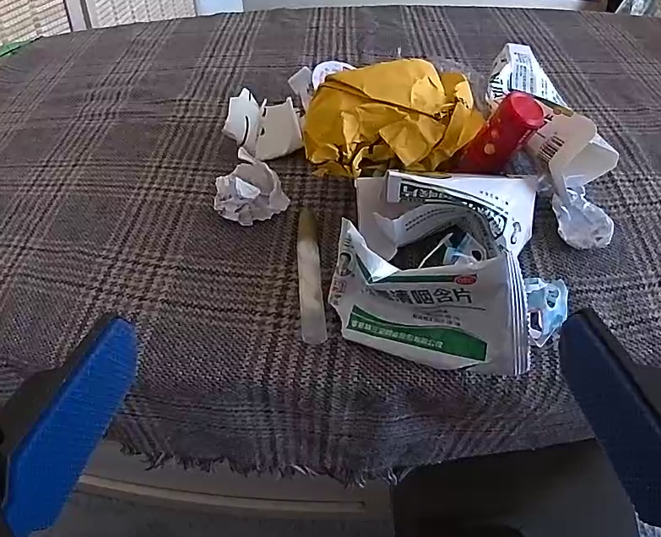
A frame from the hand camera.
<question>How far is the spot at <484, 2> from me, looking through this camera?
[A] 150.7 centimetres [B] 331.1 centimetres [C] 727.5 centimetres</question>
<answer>A</answer>
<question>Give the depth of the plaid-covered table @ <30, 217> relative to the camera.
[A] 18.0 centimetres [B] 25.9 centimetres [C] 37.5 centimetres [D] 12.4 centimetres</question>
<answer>C</answer>
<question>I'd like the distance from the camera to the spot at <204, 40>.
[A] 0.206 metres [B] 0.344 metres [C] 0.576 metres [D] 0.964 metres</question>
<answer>C</answer>
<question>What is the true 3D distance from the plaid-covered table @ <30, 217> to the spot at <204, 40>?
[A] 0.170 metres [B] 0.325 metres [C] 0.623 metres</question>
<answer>B</answer>
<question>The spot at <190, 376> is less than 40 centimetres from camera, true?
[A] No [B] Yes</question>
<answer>B</answer>
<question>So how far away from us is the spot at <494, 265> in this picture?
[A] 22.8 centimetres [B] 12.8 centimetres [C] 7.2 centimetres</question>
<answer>A</answer>
